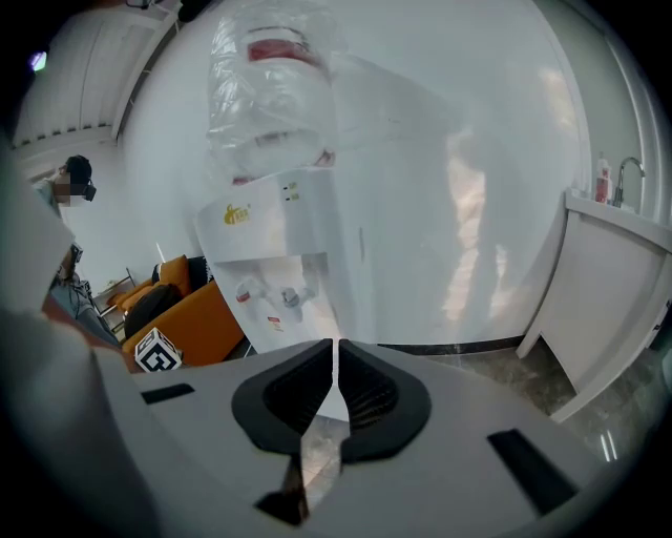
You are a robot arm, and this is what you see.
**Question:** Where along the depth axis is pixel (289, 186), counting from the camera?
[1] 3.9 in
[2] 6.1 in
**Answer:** [2]

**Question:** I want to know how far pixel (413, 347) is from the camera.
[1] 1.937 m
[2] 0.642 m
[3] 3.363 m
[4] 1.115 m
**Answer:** [2]

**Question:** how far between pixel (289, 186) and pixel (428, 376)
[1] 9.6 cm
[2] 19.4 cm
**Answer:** [2]

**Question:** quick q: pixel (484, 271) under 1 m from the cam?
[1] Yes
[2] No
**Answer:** [1]

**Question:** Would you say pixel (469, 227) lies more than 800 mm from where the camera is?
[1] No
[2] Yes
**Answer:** [1]

